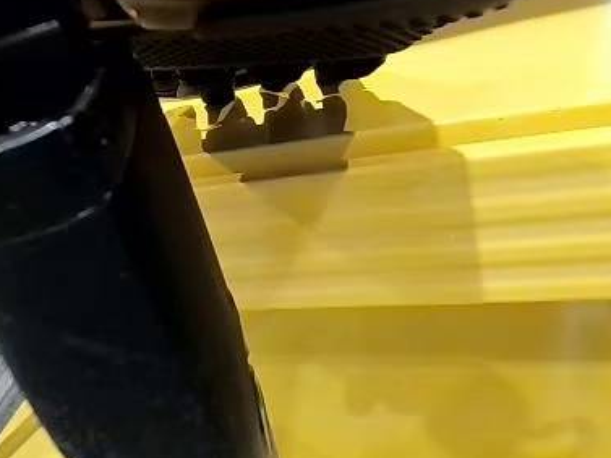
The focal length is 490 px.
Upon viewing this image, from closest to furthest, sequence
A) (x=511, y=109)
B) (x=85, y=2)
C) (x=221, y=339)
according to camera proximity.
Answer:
(x=85, y=2), (x=221, y=339), (x=511, y=109)

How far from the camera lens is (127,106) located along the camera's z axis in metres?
0.057

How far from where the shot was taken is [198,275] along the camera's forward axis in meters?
0.068

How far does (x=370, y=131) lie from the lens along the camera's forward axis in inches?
4.98

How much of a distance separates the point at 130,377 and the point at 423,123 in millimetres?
92

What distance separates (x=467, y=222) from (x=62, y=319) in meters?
0.099

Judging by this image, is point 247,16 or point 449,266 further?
point 449,266

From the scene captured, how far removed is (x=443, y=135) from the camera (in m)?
0.126

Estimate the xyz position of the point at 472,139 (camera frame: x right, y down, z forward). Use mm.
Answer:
(39, -22, 126)

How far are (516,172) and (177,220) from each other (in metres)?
0.088

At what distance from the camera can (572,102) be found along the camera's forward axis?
0.399 feet

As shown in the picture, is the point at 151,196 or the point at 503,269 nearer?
the point at 151,196

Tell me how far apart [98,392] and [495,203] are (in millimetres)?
99

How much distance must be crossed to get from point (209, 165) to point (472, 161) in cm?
6.5

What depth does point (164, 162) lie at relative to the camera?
0.204 feet

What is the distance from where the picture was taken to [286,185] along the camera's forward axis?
12.9 centimetres

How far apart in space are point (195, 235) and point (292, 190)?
0.063 m

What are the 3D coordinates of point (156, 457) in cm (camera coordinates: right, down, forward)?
(-2.3, 3.5, 7.5)

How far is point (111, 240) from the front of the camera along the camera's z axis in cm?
5.8

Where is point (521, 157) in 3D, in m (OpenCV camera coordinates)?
(0.048, -0.017, 0.122)

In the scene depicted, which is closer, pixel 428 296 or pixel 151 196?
pixel 151 196

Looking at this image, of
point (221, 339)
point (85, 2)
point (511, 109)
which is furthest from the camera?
point (511, 109)

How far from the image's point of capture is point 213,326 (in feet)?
0.233
